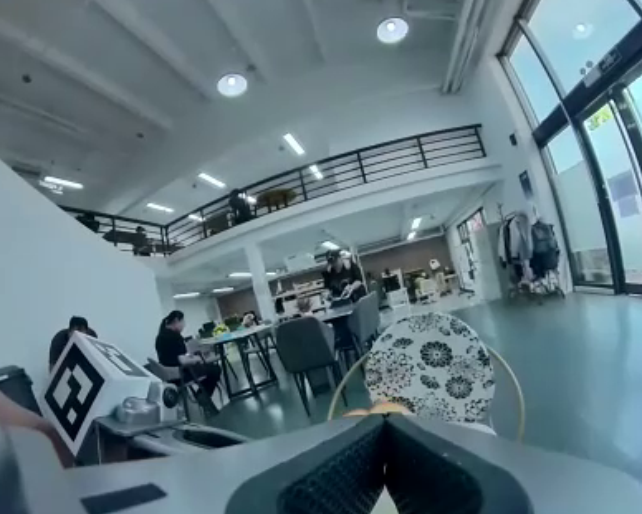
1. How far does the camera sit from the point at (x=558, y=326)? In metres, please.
1.84
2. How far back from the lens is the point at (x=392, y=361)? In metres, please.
0.72
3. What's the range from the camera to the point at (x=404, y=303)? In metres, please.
6.31
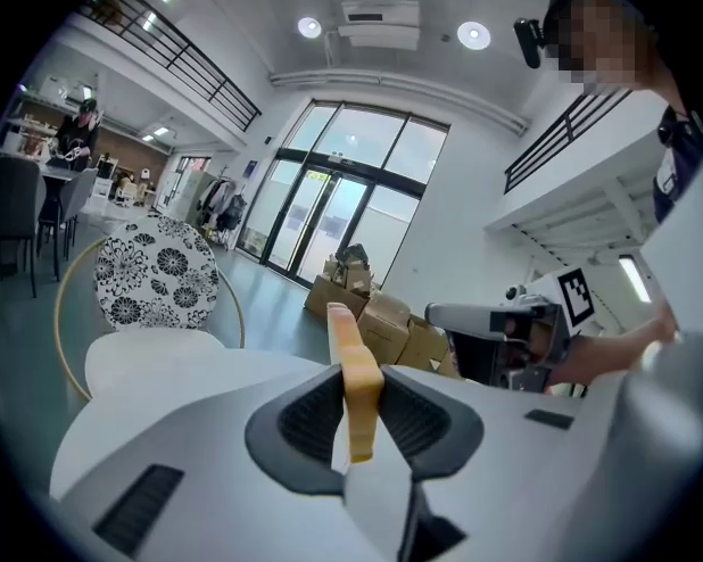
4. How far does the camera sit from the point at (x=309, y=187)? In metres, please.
3.28
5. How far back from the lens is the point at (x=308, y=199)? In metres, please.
3.28
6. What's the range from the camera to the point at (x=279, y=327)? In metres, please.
1.79
